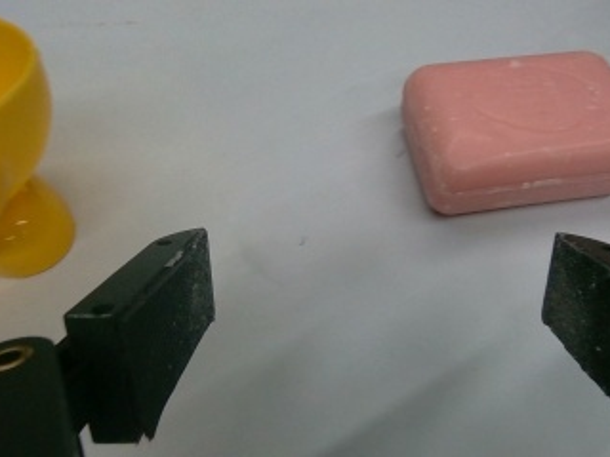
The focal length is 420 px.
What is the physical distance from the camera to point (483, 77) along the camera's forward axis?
0.139 m

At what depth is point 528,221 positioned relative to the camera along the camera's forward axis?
14.1 centimetres

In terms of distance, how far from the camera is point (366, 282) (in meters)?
0.133

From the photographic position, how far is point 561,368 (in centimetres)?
11.5

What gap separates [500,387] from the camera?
11.3 cm

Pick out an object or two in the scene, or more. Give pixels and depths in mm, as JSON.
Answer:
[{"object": "soap bar", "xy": [528, 128], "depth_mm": 127}]

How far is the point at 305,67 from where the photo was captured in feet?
0.622

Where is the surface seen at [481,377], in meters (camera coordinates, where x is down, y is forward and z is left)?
(0.043, 0.115, -0.051)

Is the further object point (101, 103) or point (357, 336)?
point (101, 103)

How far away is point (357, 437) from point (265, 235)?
6.9 cm

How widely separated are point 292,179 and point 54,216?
8.0cm

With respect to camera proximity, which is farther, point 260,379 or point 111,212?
point 111,212

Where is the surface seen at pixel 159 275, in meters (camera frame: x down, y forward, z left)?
(0.008, 0.073, 0.025)

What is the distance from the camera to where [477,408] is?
11.1 cm

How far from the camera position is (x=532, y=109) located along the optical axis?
0.130m

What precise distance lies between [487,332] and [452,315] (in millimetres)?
11

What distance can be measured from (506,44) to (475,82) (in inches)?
3.03

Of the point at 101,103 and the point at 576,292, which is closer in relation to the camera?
the point at 576,292
